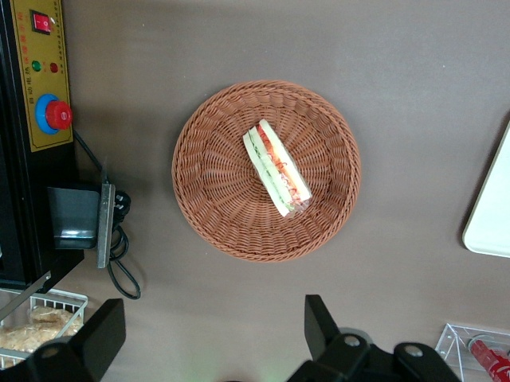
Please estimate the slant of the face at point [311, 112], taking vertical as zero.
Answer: 25 degrees
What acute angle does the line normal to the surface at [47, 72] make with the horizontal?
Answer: 3 degrees
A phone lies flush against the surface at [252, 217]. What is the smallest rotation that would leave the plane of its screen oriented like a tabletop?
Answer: 2 degrees
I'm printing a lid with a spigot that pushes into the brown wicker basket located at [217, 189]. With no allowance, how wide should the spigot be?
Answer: 274 mm
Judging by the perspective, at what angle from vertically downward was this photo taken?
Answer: 18 degrees
